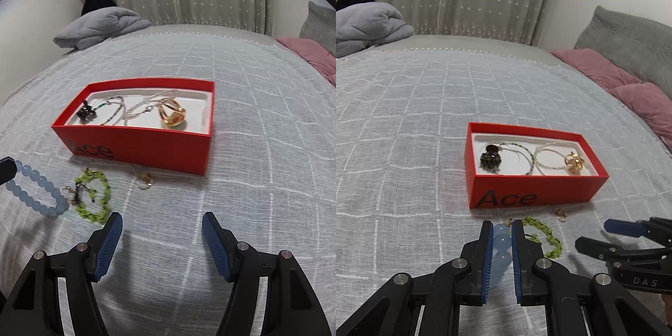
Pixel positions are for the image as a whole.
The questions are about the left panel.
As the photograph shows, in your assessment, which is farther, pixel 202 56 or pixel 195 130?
pixel 202 56

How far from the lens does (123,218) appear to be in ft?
0.470

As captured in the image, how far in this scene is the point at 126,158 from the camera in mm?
171

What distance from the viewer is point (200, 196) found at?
0.148 m

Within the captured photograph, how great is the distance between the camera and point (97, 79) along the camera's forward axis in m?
0.328

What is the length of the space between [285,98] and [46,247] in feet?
1.491

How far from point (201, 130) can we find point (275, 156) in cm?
10.1

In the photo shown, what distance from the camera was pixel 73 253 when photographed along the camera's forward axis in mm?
64

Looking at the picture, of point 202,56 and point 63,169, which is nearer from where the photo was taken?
point 63,169

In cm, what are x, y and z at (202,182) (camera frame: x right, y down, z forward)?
(3.5, 1.4, 15.5)

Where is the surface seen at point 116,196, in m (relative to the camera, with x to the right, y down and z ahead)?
(-0.053, 0.029, 0.156)

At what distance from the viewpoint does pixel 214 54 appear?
0.363 m

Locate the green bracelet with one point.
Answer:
(96, 196)

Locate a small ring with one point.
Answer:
(145, 180)

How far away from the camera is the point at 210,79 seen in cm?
26.6

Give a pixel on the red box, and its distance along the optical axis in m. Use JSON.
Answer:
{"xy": [142, 145], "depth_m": 0.144}

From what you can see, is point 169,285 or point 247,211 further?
point 247,211

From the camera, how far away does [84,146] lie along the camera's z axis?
0.170m

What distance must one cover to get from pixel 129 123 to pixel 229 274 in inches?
6.22
